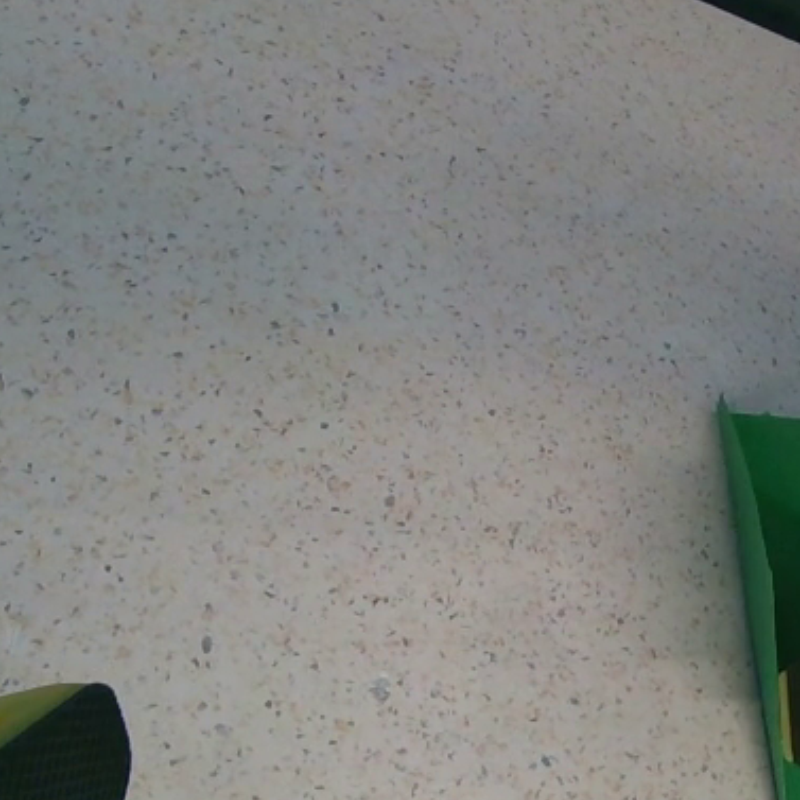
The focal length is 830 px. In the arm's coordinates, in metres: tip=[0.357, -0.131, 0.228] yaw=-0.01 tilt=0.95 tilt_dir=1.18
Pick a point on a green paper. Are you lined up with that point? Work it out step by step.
Green paper: at (792, 470)
Going straight down, the gripper lands at: (214, 747)
Offset right in the image ≈ 0.258 m
Offset up in the image ≈ 0.135 m
Image right, in the arm's axes = (cos(yaw), sin(yaw)) = (cos(-0.01), sin(-0.01)) = (1.000, -0.010)
Image up, in the arm's axes = (-sin(yaw), cos(yaw)) = (0.010, 1.000)
Move = offset right × image right + offset up × image up = 0.258 × (1.000, -0.010) + 0.135 × (0.010, 1.000) = (0.259, 0.132) m
Target = tip + move = (0.357, -0.131) + (0.259, 0.132) = (0.616, 0.001) m
Distance to move = √(0.259² + 0.132²) = 0.291 m
Lined up (within 0.02 m)? 0.291 ≥ 0.02, so no
